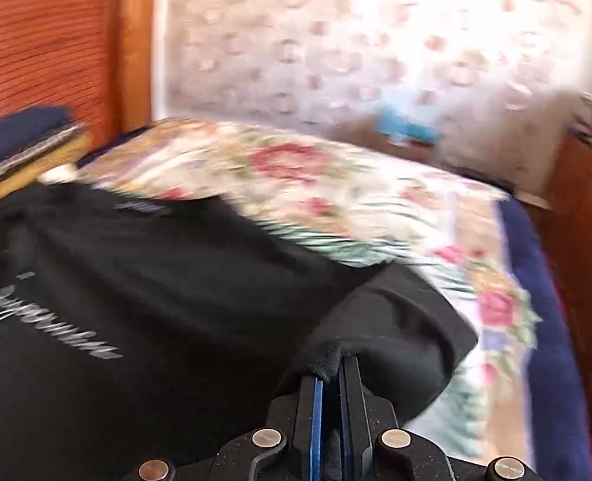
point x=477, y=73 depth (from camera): 1.547 metres
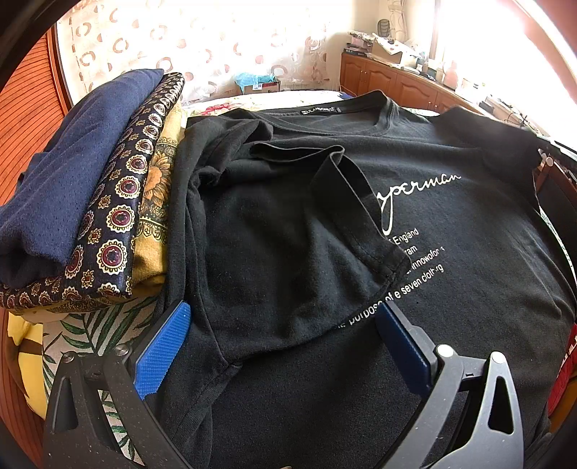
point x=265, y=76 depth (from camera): 1.403 metres
